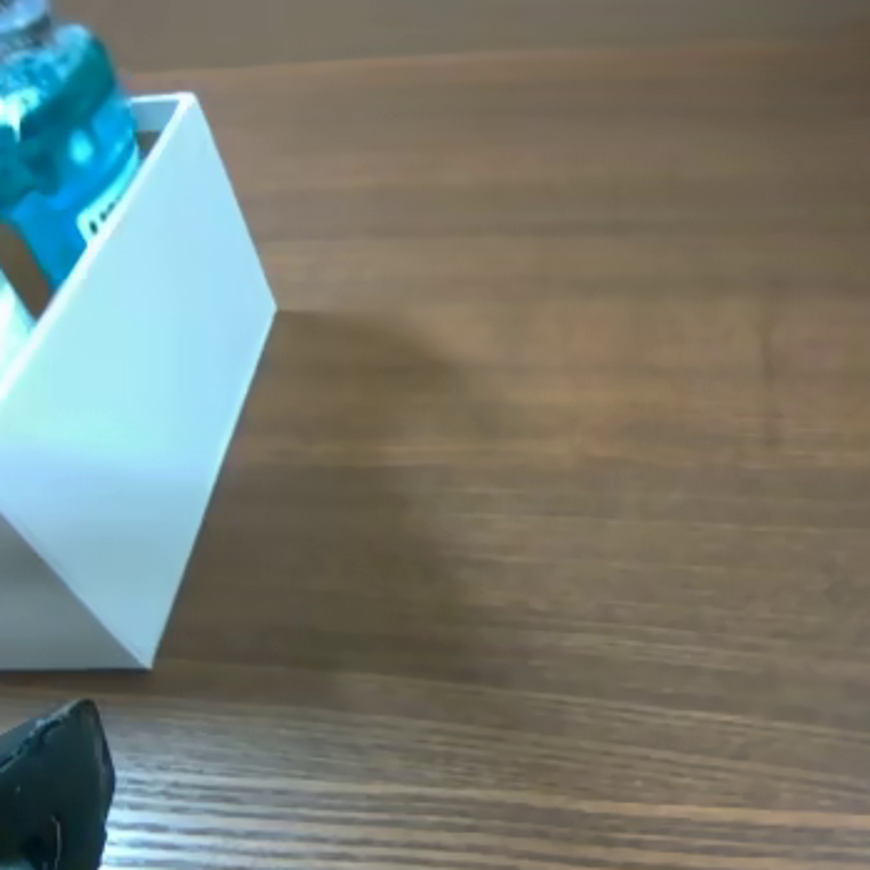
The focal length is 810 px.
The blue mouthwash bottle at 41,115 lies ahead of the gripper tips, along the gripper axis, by 17.8 cm.
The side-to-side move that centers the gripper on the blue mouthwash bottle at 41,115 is 14.0 cm to the left.
